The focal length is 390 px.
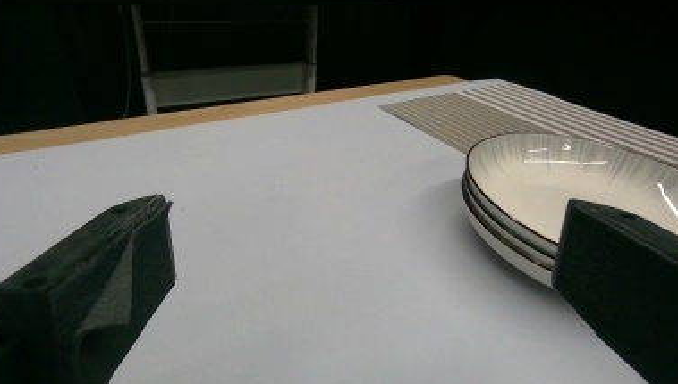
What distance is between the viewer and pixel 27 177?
31.2 cm

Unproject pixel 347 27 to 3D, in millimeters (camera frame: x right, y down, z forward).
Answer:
(40, -774, 1824)

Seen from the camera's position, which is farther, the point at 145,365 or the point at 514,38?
the point at 514,38

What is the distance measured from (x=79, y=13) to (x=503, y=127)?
1.497 meters

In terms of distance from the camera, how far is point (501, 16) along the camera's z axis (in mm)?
1098

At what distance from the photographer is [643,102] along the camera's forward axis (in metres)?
0.803

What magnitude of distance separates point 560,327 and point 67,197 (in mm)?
353

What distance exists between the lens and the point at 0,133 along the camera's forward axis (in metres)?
1.357

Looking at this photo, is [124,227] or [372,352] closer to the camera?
[124,227]

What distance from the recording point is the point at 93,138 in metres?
0.402

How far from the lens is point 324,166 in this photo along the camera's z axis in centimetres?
37.0

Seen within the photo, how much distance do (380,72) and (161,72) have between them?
924mm

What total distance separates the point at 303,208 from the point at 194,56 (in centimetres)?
152.3

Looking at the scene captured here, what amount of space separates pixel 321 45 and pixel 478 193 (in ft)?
5.634

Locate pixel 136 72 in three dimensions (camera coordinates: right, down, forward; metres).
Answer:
(-0.811, -0.481, 1.518)

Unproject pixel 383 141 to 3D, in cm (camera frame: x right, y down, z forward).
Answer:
(4.8, -5.5, 42.7)

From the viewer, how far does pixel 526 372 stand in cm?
20.0

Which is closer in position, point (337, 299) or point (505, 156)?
point (337, 299)

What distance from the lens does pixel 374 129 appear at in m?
0.454

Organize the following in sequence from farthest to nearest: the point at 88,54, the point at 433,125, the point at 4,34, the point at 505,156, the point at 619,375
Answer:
the point at 88,54 → the point at 4,34 → the point at 433,125 → the point at 505,156 → the point at 619,375

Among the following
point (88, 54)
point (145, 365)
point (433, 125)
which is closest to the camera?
point (145, 365)

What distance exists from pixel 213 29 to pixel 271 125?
53.69 inches

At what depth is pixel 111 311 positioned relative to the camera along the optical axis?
63 millimetres
